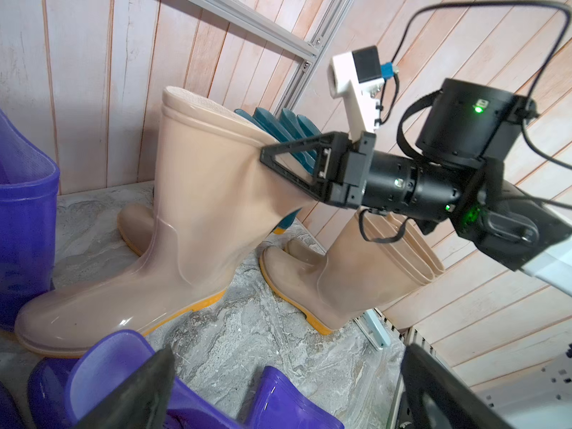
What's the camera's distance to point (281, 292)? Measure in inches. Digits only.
21.0
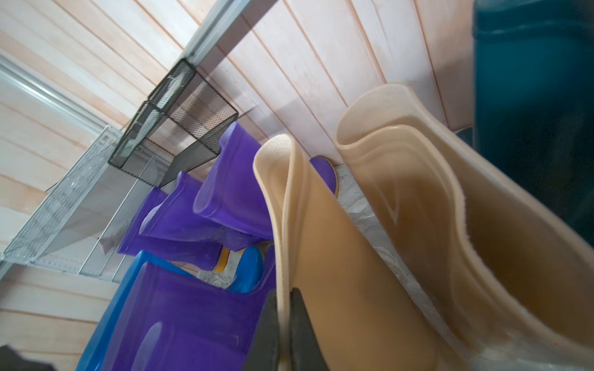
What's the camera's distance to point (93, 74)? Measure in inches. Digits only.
20.3
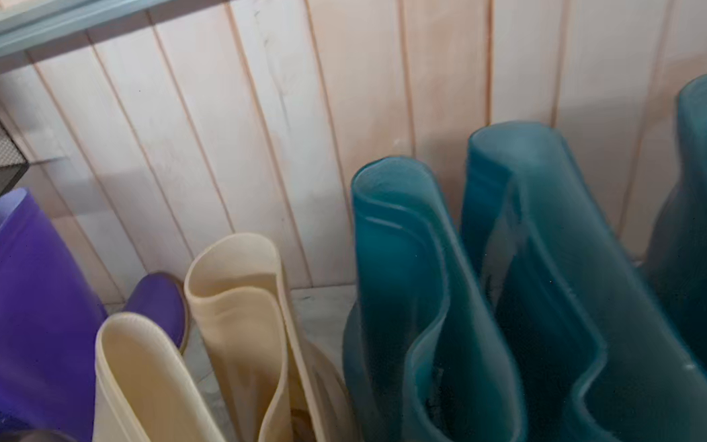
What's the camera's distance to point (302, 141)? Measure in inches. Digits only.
18.6
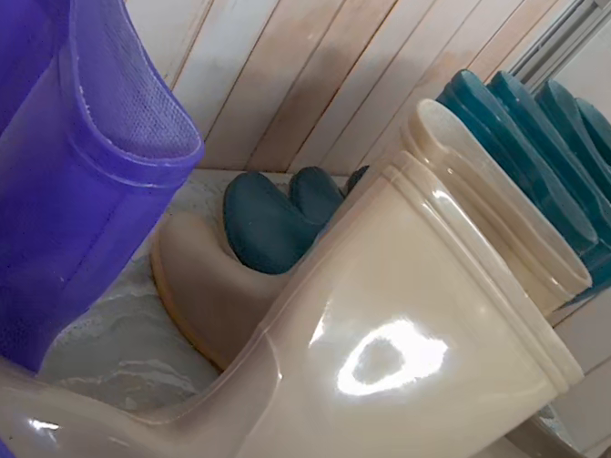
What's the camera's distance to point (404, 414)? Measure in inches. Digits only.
12.6
